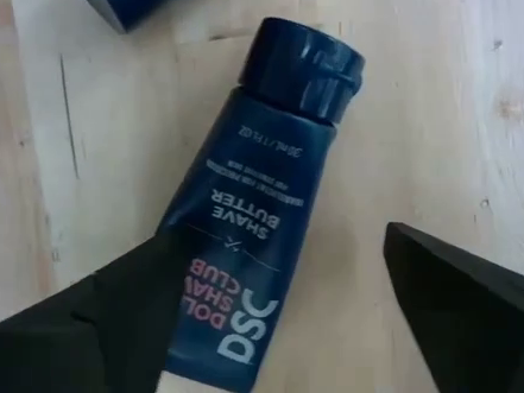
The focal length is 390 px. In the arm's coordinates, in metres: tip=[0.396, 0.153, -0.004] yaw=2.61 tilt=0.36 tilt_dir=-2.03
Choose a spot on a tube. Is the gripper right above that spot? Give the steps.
Tube: pixel (250, 222)
Where the gripper would land: (295, 245)
Gap right in the picture ≈ -0.012 m
Gap up in the picture ≈ 0.008 m
Picture right, in the arm's axes = (cos(yaw), sin(yaw)) = (cos(2.61), sin(2.61)) = (-0.862, 0.507)
Picture up, in the arm's axes = (-sin(yaw), cos(yaw)) = (-0.507, -0.862)
Move = gap right * picture right + gap up * picture up = -0.012 * (-0.862, 0.507) + 0.008 * (-0.507, -0.862) = (0.006, -0.013) m
Target = tip + move = (0.396, 0.153) + (0.006, -0.013) = (0.402, 0.140) m
Distance to move = sqrt(0.006^2 + (-0.013)^2) = 0.014 m
Lined up (within 0.02 m)? 0.014 < 0.02, so yes
